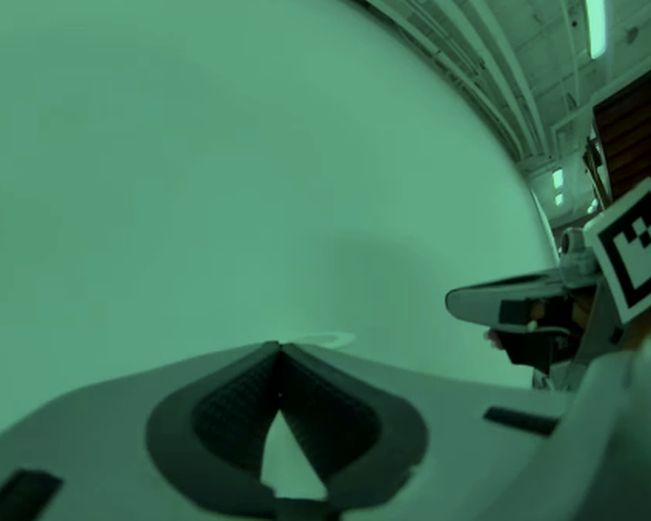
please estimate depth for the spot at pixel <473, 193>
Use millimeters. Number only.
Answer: 666
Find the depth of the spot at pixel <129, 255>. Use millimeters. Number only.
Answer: 137
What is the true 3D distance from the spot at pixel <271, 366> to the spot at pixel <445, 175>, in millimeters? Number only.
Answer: 616
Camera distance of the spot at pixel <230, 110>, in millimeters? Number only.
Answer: 215
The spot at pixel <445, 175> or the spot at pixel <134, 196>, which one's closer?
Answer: spot at pixel <134, 196>
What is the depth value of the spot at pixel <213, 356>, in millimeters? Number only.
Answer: 86
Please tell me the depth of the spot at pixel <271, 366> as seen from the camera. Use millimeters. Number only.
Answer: 101
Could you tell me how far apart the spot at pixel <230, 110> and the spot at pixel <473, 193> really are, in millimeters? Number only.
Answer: 730
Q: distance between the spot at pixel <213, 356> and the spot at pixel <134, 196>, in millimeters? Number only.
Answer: 152
